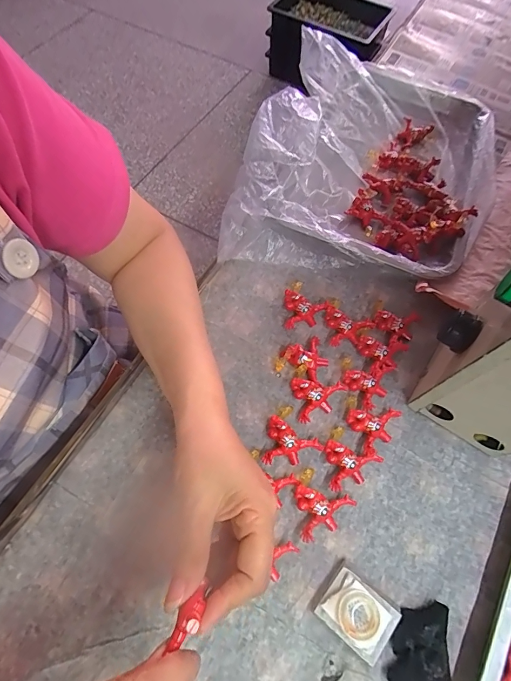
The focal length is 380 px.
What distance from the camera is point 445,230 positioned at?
400 mm

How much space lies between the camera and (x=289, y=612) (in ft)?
0.900

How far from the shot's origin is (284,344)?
364 millimetres

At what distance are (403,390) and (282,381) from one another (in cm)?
11.3

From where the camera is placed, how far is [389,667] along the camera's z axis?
261mm

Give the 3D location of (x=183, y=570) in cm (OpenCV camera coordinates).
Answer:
(-4.0, 12.9, 21.1)

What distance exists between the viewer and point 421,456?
0.324m

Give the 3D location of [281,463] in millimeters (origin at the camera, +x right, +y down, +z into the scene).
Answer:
(22, 104, 318)

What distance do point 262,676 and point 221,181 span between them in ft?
4.836

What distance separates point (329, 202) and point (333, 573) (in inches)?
14.42

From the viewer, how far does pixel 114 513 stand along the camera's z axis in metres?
0.294

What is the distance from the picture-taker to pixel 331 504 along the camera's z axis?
11.70 inches

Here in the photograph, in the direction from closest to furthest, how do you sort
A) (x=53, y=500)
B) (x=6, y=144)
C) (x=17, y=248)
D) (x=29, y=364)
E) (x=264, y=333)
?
(x=6, y=144)
(x=17, y=248)
(x=29, y=364)
(x=53, y=500)
(x=264, y=333)

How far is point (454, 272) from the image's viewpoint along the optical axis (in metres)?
0.386

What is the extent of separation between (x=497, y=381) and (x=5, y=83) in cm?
33.3

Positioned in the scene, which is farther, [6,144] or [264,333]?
[264,333]

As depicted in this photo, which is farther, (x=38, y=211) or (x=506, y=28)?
(x=506, y=28)

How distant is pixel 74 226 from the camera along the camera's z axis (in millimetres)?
273

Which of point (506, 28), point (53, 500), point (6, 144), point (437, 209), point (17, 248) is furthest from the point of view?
point (506, 28)

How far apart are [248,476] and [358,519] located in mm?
126

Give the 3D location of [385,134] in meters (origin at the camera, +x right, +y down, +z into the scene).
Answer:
(0.169, -0.268, 0.491)

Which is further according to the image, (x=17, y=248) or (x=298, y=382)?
(x=298, y=382)

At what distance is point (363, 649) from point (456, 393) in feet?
0.620
